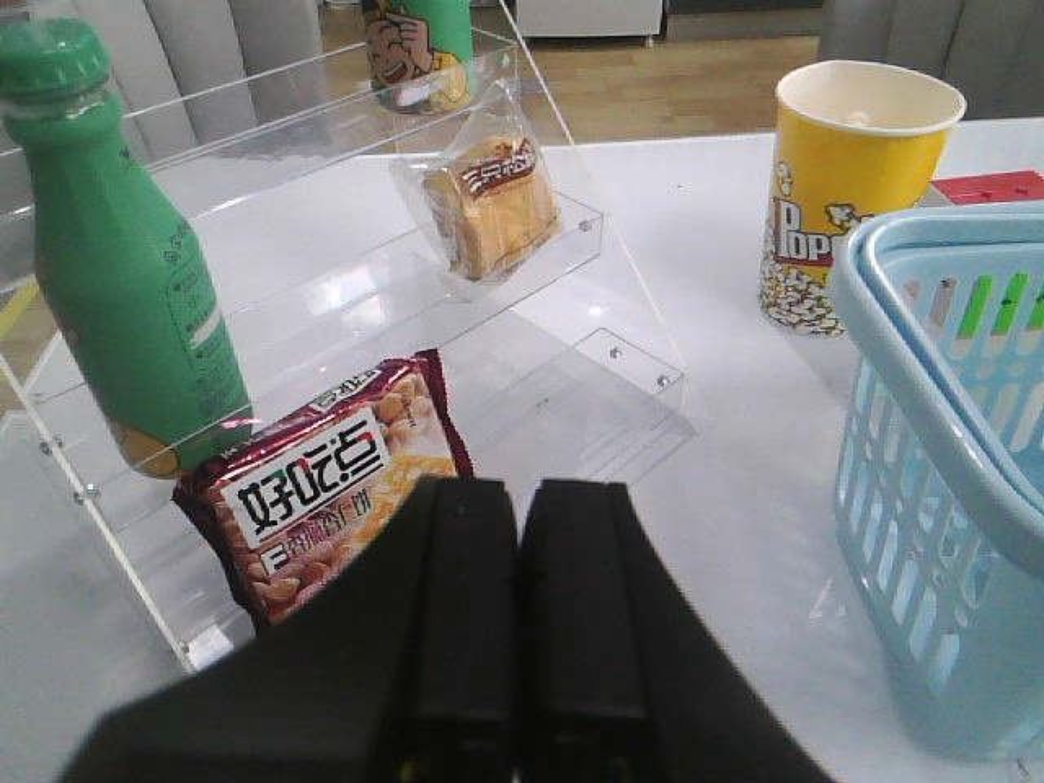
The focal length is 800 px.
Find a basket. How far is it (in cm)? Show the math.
Location: (937, 289)
Edges: (936, 209), (936, 749)
Size in the image = 749 − 209 = 540 px
Real size ≈ 26.2 cm
Distance from the camera = focal length × real size ÷ size in the image = 800 × 26.2 ÷ 540 = 38.8 cm
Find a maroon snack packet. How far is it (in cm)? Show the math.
Location: (291, 501)
Edges: (218, 556), (447, 415)
Size in the image = √((447 − 218)² + (556 − 415)²) = 269 px
Real size ≈ 13.3 cm
Distance from the camera = focal length × real size ÷ size in the image = 800 × 13.3 ÷ 269 = 39.6 cm
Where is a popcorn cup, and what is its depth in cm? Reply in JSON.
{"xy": [883, 115], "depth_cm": 57.5}
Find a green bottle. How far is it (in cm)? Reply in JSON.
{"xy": [121, 268], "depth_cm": 32.2}
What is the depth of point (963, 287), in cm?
42.1
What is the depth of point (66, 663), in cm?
43.0
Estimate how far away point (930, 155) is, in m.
0.52
